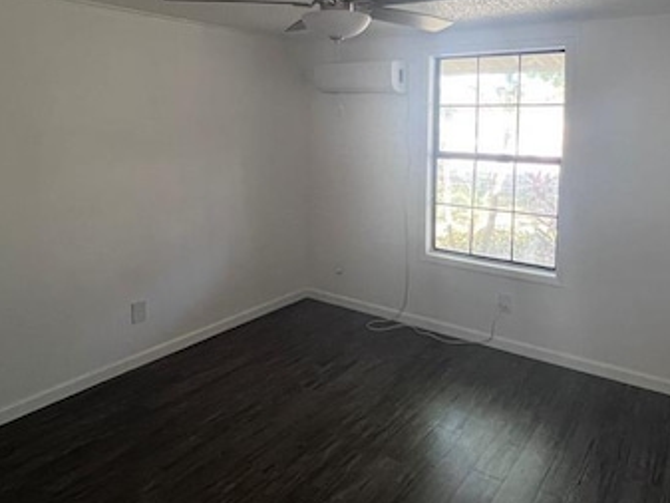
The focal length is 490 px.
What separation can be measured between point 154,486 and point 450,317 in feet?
7.19

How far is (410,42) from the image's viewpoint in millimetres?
3489

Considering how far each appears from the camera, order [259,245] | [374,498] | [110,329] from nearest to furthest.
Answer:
[374,498]
[110,329]
[259,245]

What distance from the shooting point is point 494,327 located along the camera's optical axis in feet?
11.9

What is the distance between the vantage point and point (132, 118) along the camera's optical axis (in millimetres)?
3188

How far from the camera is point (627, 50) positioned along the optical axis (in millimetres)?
2627

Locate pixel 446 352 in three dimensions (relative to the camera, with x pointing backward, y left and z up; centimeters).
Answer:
(-358, -82, -68)

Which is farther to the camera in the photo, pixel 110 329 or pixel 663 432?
pixel 110 329

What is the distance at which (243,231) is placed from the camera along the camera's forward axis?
13.3ft

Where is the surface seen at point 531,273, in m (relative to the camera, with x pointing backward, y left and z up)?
(-3.35, -1.39, -0.13)

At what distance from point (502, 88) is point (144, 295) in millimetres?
2832

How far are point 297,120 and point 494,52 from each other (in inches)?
71.0

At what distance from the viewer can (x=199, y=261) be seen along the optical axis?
3.80m

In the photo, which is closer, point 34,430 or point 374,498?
point 374,498

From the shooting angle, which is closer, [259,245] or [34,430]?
[34,430]

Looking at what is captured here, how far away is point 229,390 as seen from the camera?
10.7 feet

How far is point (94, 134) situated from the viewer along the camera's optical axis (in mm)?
3044

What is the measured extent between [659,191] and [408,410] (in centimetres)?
196

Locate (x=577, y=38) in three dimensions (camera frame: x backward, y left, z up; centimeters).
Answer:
(-278, -155, 135)

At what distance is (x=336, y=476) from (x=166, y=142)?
2291mm

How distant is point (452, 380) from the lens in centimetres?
323

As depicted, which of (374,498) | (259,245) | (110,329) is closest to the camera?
(374,498)

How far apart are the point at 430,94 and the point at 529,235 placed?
128cm
